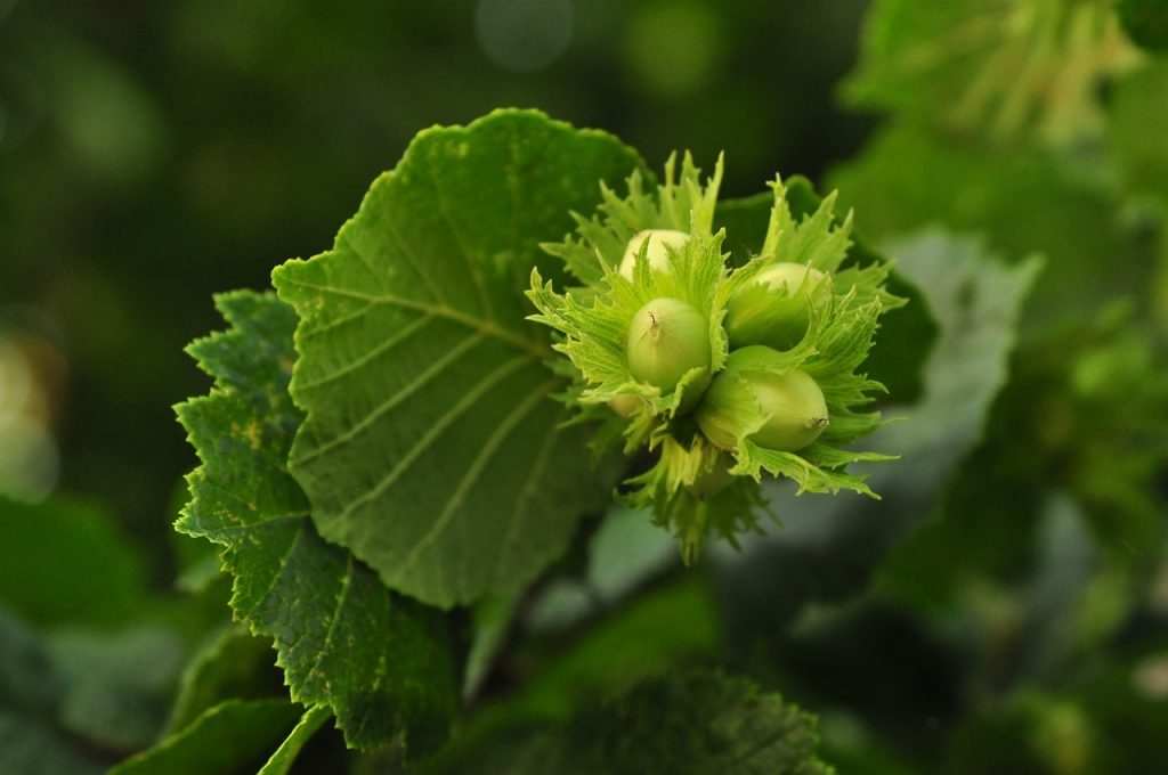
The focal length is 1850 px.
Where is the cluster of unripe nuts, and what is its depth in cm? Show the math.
Location: (747, 358)
Edges: (624, 258), (822, 429)
Span in the image = sqrt((822 - 624)**2 + (429 - 258)**2) = 262 px
Actual span ~ 3.4 cm
Distance = focal length * actual span / span in the image = 1850 * 3.4 / 262 = 24.0 cm
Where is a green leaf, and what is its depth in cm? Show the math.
Location: (445, 359)
Edges: (414, 594), (484, 117)
Span in the image = sqrt((484 - 414)**2 + (594 - 117)**2) = 482 px
Actual span ~ 7.2 cm
Distance = focal length * actual span / span in the image = 1850 * 7.2 / 482 = 27.6 cm
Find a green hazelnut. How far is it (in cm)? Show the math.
Location: (762, 402)
Edges: (703, 397), (826, 410)
Span in the image = sqrt((826 - 703)**2 + (410 - 397)**2) = 124 px
Actual span ~ 1.6 cm
Distance = focal length * actual span / span in the image = 1850 * 1.6 / 124 = 23.9 cm
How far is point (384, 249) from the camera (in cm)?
26.8
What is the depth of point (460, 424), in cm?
28.3
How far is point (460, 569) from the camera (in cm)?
28.1
